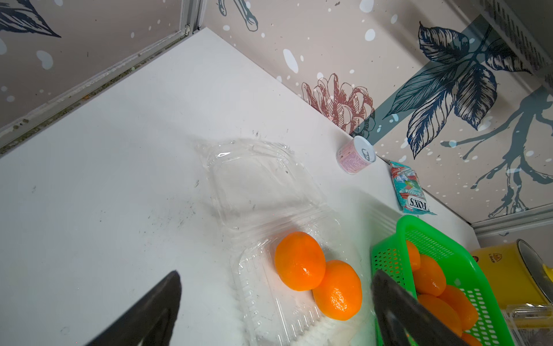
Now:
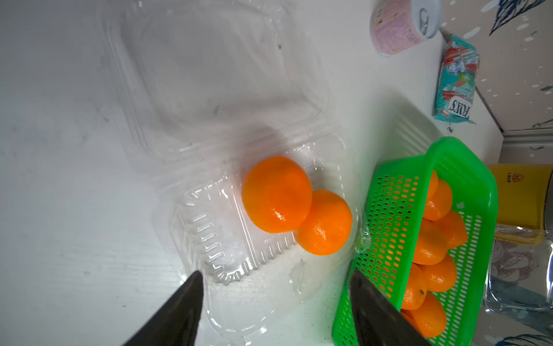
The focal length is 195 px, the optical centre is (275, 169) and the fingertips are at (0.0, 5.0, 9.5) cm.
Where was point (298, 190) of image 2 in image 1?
[314, 251]
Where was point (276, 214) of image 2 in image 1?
[301, 267]
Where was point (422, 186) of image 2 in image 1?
[401, 248]
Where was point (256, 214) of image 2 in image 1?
[287, 271]
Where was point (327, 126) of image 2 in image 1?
[324, 212]
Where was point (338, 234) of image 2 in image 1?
[352, 293]
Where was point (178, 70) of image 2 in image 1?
[234, 186]
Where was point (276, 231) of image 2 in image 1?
[302, 289]
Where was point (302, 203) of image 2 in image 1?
[319, 261]
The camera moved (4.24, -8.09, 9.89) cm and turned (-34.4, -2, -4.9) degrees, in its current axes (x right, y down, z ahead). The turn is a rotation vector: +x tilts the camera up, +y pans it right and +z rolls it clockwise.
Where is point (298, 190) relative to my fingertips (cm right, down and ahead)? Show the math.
In image 1: (314, 251)
Lens distortion: small, but non-square pixels can throw off triangulation
Depth by eye ≈ 18.7 cm
Right of the camera = (x - centre x) × depth / focal length = (298 - 275) × 18.7 / 195 = 2.2 cm
Down from the camera = (y - centre y) × depth / focal length = (190 - 169) × 18.7 / 195 = 2.0 cm
From the fingertips = (right, down, depth) - fingertips = (2.2, 2.0, 18.7) - (0.0, 5.0, 9.5) = (2.2, -3.0, 9.2) cm
Is that point where the fingertips would close? no
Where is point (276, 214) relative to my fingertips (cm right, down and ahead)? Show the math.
In image 1: (301, 267)
Lens distortion: small, but non-square pixels can throw off triangulation
Depth by eye ≈ 18.4 cm
Right of the camera ≈ 0.1 cm
Down from the camera ≈ 4.0 cm
From the fingertips = (right, down, depth) - fingertips = (0.1, 4.0, 18.4) - (0.0, 5.0, 9.5) = (0.1, -1.0, 8.9) cm
Is that point where the fingertips would close? no
